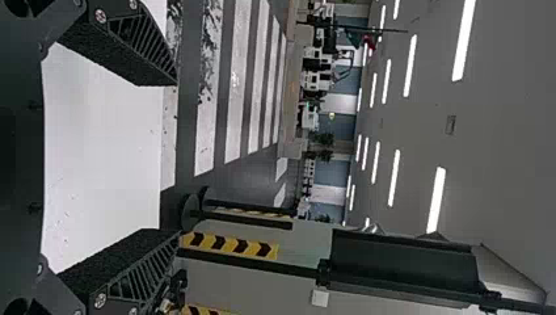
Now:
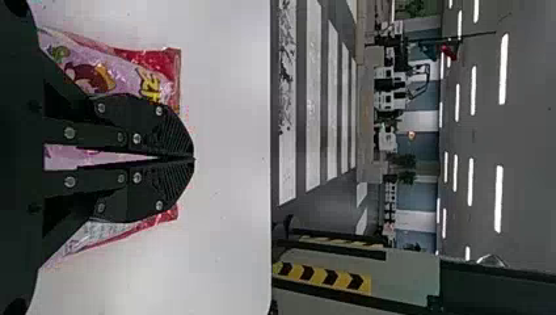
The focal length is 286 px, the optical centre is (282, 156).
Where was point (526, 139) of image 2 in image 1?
[419, 129]
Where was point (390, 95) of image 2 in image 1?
[316, 75]
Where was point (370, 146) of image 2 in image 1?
[293, 123]
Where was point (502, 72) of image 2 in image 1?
[409, 68]
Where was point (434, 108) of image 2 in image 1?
[354, 93]
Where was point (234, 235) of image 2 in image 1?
[112, 206]
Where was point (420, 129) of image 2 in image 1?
[340, 111]
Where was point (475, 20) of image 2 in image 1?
[394, 16]
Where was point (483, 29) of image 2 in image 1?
[399, 26]
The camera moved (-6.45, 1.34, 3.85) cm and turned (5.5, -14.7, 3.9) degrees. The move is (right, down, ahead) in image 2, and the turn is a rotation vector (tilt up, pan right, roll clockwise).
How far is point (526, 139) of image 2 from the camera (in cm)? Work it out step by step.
Match in image 1: (419, 129)
Lens distortion: small
Corrected for the turn = (419, 129) rotated by (-5.5, 14.7, -3.9) degrees = (521, 141)
Shift in x = 521 - 526 = -5 px, too small to triangulate
Estimated depth ~ 423.0 cm
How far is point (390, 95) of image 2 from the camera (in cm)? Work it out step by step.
Match in image 1: (316, 75)
Lens distortion: small
Corrected for the turn = (316, 75) rotated by (-5.5, 14.7, -3.9) degrees = (388, 95)
Shift in x = 388 - 390 = -2 px, too small to triangulate
Estimated depth ~ 868.1 cm
